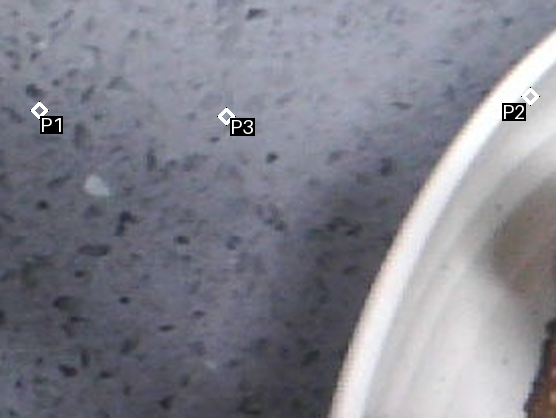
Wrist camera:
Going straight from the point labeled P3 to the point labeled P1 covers 26 millimeters.
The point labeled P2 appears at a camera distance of 123 millimeters.
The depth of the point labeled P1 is 136 millimeters.
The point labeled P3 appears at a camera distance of 144 millimeters.
